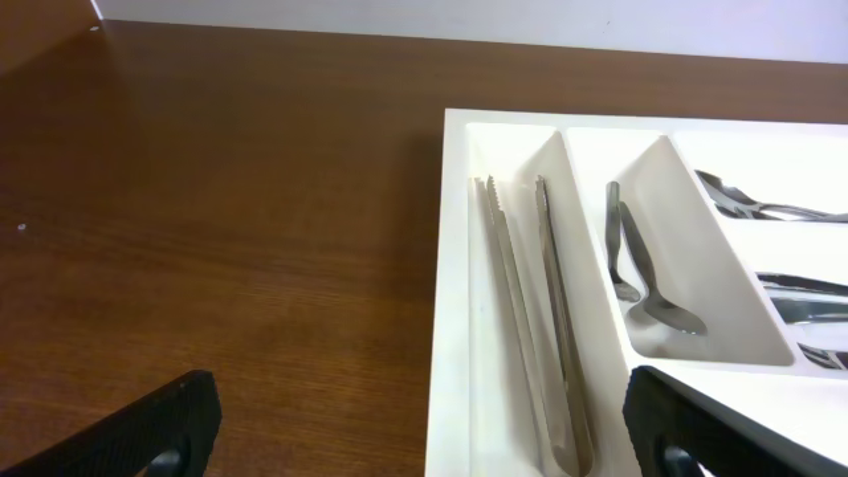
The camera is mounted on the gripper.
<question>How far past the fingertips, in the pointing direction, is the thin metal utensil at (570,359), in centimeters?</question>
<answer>about 12.2 centimeters</answer>
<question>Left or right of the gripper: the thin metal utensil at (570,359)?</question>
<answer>right</answer>
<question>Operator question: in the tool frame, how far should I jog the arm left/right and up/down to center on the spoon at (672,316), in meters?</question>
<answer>right by 0.152 meters, down by 0.085 meters</answer>
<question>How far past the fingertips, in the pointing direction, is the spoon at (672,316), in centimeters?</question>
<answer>about 14.5 centimeters</answer>
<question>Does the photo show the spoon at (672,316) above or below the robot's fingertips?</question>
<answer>above</answer>
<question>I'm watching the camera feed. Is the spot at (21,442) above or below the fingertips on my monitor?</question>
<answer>below</answer>
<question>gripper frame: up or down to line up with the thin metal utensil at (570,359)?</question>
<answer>down</answer>
